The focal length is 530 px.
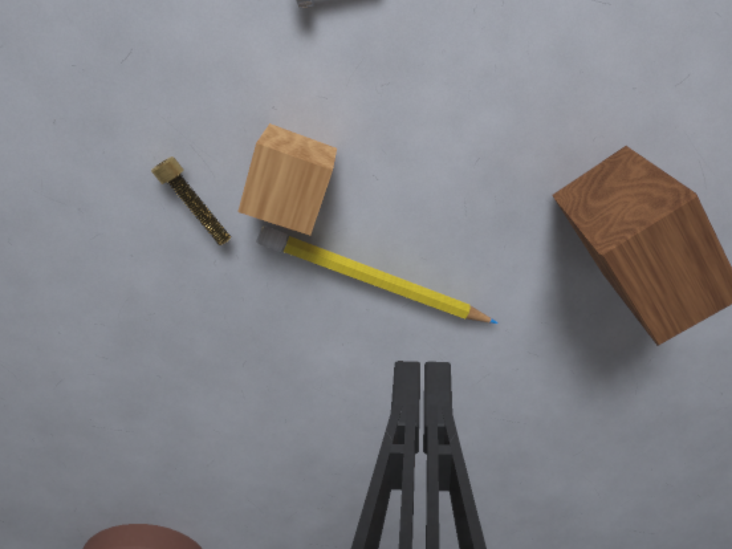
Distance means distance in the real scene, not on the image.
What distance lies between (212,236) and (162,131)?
54mm

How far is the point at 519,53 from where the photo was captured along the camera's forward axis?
0.772 ft

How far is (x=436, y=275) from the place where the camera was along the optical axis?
0.965 ft

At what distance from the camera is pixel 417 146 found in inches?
10.16

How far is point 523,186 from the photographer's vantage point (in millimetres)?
267

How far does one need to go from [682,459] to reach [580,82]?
0.965 ft

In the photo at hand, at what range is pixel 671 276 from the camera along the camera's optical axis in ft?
0.701

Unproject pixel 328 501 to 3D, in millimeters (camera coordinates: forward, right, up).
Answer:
(390, -26, -165)

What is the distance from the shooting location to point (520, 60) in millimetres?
237

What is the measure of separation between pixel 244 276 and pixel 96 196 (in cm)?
8.0

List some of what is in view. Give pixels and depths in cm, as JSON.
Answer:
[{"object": "cube", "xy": [287, 179], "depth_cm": 23.3}, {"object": "pencil", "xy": [367, 275], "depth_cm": 28.4}, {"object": "block", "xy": [650, 243], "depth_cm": 20.6}]

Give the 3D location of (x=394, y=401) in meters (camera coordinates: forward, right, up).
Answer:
(0.129, 0.007, -0.031)

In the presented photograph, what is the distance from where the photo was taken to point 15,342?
320 millimetres

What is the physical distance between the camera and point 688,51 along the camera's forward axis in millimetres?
232

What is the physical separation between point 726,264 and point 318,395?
0.779 feet
